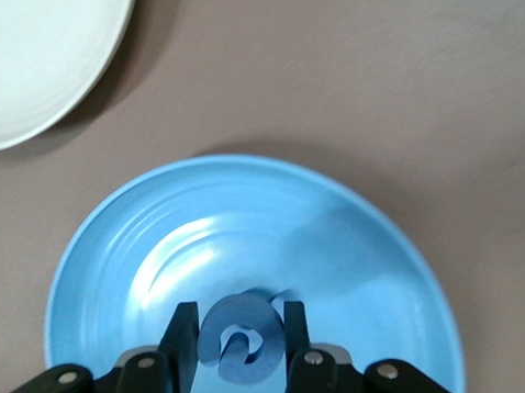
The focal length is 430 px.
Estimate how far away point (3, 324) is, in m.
0.25
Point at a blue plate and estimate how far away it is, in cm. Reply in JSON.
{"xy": [205, 228], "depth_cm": 20.8}
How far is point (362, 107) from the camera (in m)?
0.19
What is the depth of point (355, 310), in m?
0.20
